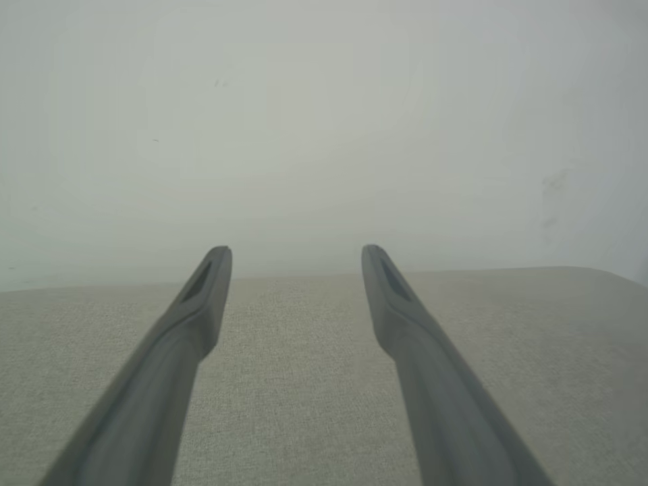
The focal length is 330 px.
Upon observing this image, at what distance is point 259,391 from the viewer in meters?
0.276

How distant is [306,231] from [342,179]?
0.121 m

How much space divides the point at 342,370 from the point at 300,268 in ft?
1.270

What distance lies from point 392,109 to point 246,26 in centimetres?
28.0

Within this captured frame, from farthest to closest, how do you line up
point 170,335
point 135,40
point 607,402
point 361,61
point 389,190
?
1. point 389,190
2. point 361,61
3. point 135,40
4. point 607,402
5. point 170,335

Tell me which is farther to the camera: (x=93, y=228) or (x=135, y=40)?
(x=93, y=228)

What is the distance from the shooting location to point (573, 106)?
0.681 m

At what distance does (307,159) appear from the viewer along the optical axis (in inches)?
23.40

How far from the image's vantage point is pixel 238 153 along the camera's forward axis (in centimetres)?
56.2

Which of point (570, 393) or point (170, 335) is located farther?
point (570, 393)

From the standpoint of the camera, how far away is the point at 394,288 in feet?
0.292

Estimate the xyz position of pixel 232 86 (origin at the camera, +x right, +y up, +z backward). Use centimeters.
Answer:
(-14.7, 25.3, -51.7)

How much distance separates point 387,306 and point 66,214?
65.2 cm

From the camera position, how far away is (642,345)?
0.383m

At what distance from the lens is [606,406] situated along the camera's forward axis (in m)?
0.295

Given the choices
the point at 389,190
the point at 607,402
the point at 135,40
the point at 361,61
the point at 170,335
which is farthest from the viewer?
the point at 389,190

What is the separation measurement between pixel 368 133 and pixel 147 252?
0.465 m

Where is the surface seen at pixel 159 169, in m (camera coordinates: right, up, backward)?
(-0.279, 0.126, -0.543)

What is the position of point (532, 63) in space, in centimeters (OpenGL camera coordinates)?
(39.8, 34.2, -62.1)

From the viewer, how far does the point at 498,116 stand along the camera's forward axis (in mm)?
650

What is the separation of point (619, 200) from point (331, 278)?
0.824 metres

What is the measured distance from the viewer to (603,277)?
578 mm

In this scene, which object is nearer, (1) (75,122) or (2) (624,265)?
(1) (75,122)
